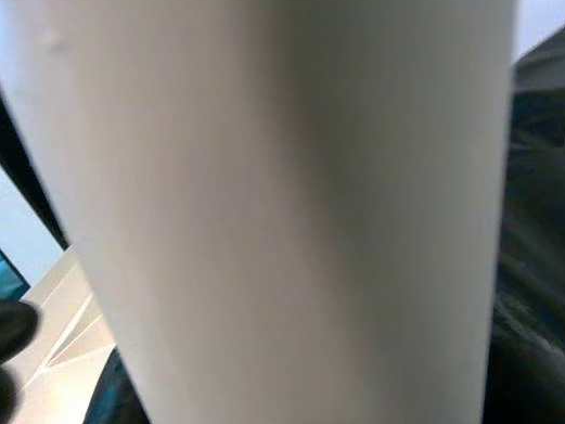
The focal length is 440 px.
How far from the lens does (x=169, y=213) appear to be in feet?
0.154

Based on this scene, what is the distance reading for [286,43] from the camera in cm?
4.1

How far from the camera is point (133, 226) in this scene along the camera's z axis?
0.049m

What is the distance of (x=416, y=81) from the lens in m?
0.046

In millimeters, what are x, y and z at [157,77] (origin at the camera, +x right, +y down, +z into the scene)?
(-12, -13, 41)

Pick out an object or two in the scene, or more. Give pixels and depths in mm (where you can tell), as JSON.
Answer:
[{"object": "tabletop", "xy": [59, 347]}, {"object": "held leg", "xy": [281, 190], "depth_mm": 46}]

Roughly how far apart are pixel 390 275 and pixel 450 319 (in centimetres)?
1.3

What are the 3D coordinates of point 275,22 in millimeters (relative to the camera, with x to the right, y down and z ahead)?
(-1, -18, 40)

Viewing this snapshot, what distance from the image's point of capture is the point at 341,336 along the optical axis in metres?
0.054

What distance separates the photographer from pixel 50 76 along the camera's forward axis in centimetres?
4.4

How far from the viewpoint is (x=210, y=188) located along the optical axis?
1.77 inches

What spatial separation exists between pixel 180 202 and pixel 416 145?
26 millimetres

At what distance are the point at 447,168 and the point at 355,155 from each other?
1.3 centimetres

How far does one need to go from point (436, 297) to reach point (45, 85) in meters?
0.053

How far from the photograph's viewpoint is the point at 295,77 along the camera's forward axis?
0.042 metres
